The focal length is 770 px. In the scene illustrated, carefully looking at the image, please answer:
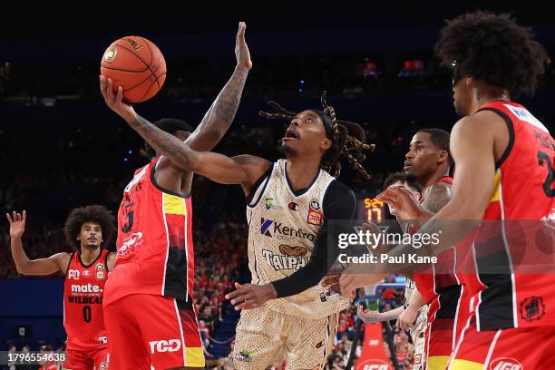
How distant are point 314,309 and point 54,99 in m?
19.9

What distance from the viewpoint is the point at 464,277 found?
3.05m

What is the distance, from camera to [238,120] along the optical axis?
22.3 metres

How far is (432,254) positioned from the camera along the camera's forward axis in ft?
10.9

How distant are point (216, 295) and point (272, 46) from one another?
808 centimetres

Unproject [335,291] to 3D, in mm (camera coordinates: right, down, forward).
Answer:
(370, 685, 4957)

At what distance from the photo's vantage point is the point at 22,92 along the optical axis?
23766mm

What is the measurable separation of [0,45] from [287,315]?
762 inches

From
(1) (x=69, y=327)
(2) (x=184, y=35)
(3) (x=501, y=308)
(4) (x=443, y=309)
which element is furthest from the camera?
(2) (x=184, y=35)

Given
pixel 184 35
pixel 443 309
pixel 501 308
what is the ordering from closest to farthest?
pixel 501 308, pixel 443 309, pixel 184 35

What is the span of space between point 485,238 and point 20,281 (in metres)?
16.5

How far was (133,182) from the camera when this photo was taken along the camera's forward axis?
497 centimetres

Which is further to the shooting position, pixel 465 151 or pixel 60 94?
pixel 60 94

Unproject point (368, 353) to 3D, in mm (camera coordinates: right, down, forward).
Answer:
(1241, 2291, 10500)

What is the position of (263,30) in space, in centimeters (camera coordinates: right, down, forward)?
(-39, -424, 2116)

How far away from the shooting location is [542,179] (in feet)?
9.53

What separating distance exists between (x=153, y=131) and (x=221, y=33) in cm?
1767

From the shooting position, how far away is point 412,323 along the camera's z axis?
201 inches

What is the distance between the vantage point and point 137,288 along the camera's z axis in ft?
15.0

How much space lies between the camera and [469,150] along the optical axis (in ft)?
9.34

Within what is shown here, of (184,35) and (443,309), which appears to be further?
(184,35)

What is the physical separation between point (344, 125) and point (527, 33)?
248cm

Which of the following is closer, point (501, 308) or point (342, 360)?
point (501, 308)
